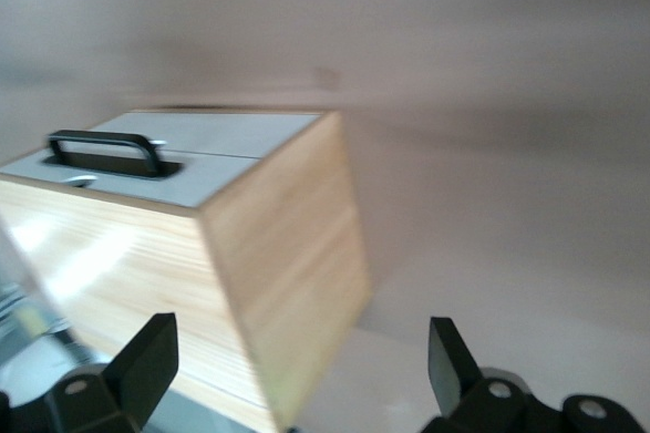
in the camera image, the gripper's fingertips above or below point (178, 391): above
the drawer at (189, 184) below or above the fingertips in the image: above
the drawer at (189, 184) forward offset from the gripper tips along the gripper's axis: 0.17m
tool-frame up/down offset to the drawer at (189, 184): 0.03m up
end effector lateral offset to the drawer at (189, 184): 0.10m to the left
